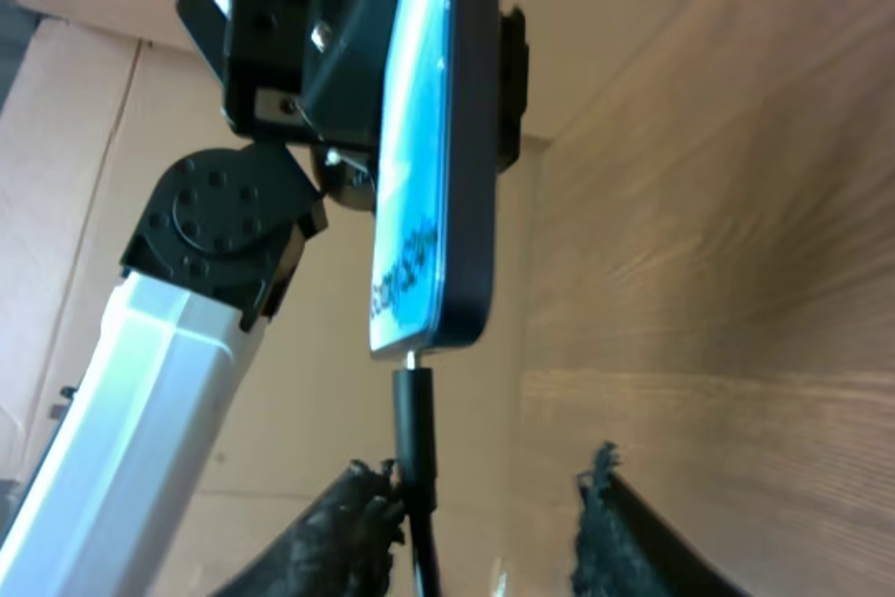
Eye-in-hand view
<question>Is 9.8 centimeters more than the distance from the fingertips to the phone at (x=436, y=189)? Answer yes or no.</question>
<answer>Yes</answer>
